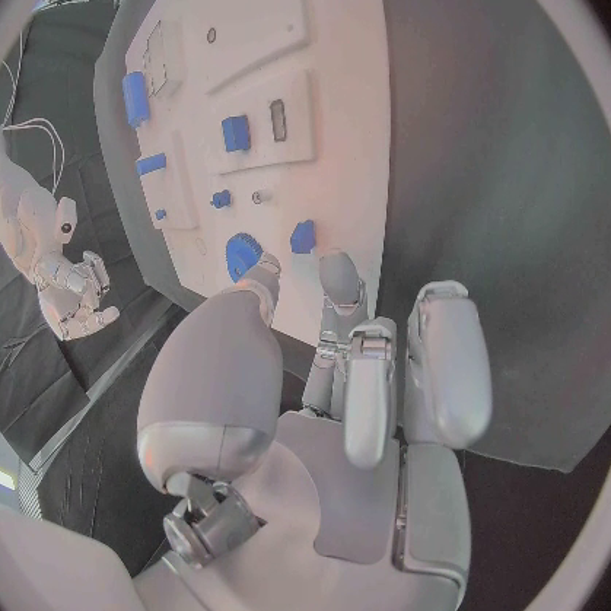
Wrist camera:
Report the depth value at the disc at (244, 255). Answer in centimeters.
19.2 cm

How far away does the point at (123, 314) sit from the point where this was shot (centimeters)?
86.9 cm

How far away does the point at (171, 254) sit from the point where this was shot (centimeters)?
32.4 cm

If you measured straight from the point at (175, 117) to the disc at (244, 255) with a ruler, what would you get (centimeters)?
16.8 cm

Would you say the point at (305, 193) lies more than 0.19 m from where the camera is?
no

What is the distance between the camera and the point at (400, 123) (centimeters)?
9.2 cm

